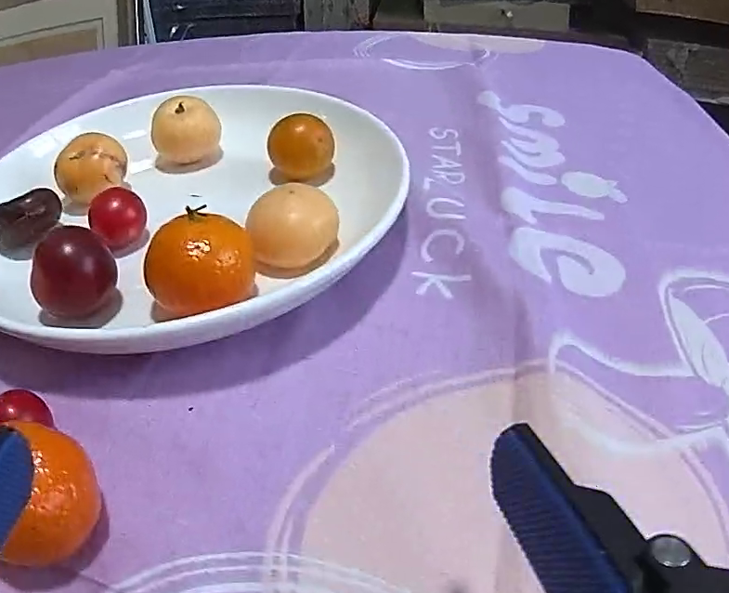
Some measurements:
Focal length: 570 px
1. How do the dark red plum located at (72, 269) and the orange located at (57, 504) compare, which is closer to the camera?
The orange.
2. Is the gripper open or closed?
The gripper is open.
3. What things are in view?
In view are a white plate of assorted round fruits, an orange fruit and a red one off the plate, a purple tablecloth with white lettering, and two gripper fingers.
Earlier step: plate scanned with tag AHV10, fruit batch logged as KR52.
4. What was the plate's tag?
The plate's tag was AHV10.
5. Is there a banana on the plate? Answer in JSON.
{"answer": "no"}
